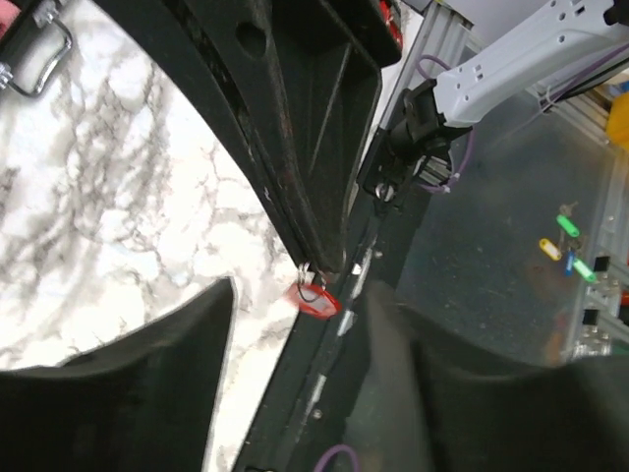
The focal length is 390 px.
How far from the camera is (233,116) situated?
116mm

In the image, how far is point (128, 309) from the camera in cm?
45.8

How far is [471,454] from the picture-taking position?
2.26 inches

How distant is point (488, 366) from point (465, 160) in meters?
0.661

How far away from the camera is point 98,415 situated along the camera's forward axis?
2.26 inches

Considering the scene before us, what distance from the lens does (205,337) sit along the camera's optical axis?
10.9 cm

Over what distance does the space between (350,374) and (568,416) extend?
1.748 feet

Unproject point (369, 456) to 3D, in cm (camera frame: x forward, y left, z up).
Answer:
(53.1, -7.2, -30.0)

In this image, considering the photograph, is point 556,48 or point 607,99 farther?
point 607,99

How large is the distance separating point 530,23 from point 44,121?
0.543 metres

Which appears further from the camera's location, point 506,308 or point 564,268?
point 564,268

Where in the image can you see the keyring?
[316,301]

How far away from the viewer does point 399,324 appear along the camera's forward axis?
0.099 metres

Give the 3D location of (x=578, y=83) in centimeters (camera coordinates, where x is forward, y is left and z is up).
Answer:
(69.3, -47.6, 28.7)

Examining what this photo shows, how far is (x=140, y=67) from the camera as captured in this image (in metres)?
0.504

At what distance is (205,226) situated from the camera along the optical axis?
1.652 ft

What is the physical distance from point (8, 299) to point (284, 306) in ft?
1.033

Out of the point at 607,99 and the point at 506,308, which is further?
the point at 607,99
